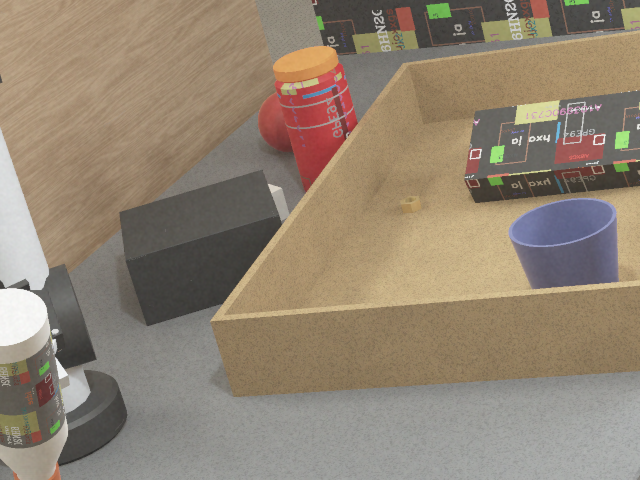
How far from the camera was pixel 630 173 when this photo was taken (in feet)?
5.68

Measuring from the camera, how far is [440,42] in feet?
7.70

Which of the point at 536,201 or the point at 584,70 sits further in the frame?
the point at 584,70

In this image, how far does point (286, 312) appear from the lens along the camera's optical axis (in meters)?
1.51

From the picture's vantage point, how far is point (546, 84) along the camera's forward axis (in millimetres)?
1987

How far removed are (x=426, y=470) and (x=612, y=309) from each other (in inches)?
7.62

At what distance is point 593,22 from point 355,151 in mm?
517

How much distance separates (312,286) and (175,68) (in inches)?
24.16

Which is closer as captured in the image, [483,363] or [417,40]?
[483,363]

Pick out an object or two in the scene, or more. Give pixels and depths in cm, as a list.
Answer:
- jar (314, 107): 188.0 cm
- box (197, 244): 172.5 cm

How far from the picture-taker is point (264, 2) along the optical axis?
5.77 meters

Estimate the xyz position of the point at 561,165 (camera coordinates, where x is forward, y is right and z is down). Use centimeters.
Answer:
(174.9, 23.3, -7.2)

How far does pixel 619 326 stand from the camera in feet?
4.64

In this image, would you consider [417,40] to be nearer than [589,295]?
No

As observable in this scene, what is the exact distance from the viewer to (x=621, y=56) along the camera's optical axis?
6.381 ft

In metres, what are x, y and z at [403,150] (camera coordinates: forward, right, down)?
(1.988, 0.092, -0.098)

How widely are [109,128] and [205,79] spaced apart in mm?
218

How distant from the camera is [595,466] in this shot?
131.7cm
